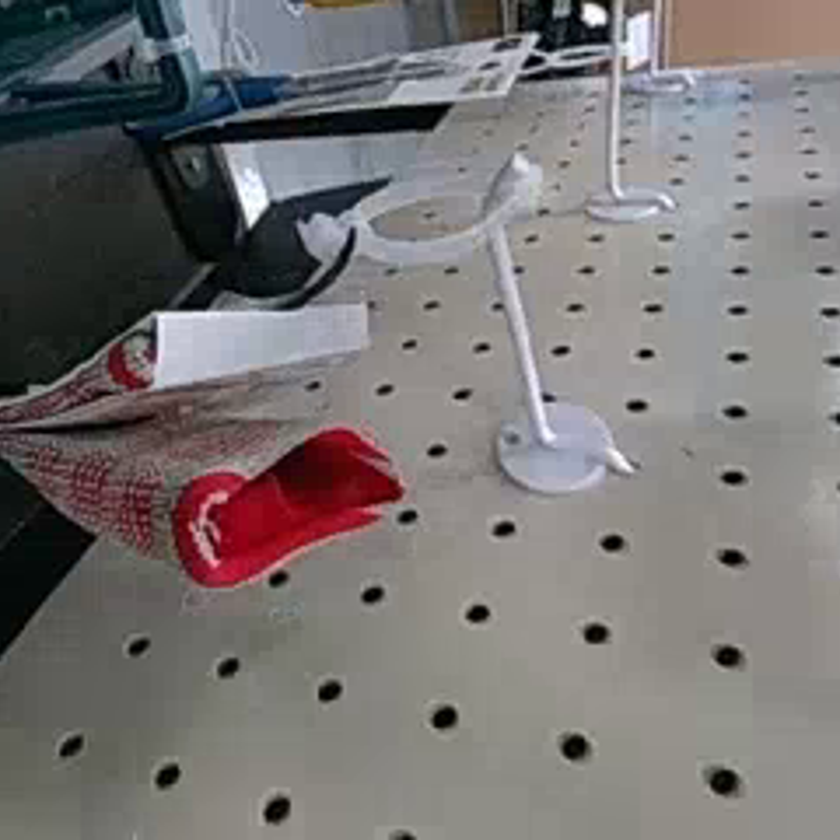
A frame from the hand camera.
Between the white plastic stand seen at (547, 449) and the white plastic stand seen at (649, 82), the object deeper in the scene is the white plastic stand seen at (649, 82).
